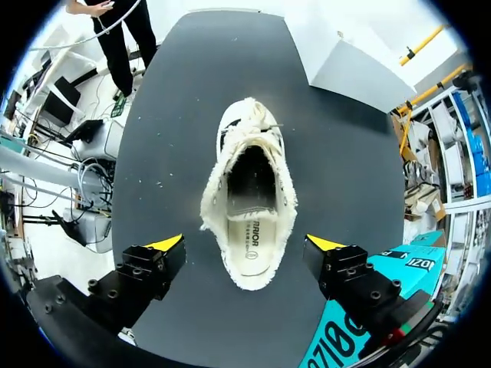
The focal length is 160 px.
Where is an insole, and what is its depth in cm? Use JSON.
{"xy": [251, 238], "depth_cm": 20.5}
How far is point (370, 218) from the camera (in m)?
0.261
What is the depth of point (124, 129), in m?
0.233
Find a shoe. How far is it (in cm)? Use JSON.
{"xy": [249, 197], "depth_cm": 16.6}
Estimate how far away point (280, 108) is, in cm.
26.8
